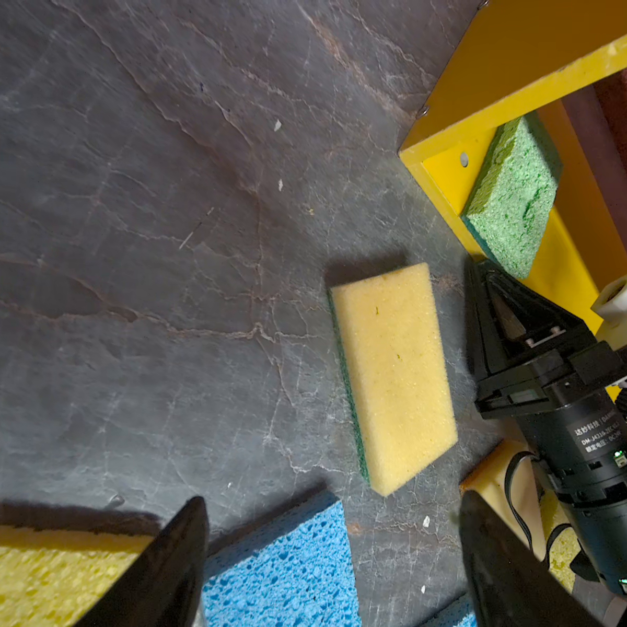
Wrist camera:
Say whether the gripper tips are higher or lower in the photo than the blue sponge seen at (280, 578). higher
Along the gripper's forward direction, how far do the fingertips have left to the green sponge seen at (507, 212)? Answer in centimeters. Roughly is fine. 20
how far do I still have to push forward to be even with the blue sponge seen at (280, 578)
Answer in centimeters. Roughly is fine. 4
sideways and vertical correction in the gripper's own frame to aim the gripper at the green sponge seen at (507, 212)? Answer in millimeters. right: 130, up: 33
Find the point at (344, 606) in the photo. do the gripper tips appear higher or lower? higher
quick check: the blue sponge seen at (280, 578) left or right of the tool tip left
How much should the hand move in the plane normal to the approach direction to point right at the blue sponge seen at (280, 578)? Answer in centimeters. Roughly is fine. left: 2, down: 10
